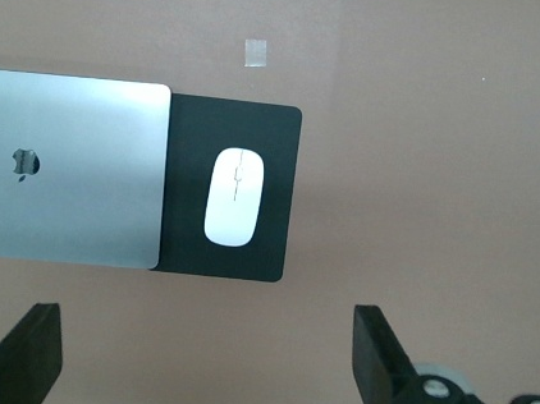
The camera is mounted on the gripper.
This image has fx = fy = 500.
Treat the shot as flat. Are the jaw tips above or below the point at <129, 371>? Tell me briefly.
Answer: The jaw tips appear above the point at <129, 371> in the shot.
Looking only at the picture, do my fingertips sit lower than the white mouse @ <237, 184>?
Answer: Yes.
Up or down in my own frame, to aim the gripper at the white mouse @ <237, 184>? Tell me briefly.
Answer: The gripper should go down.
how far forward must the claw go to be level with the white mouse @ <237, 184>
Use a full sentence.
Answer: Ignoring sideways offset, the white mouse @ <237, 184> is ahead of the fingertips along the gripper's pointing direction by 400 millimetres.
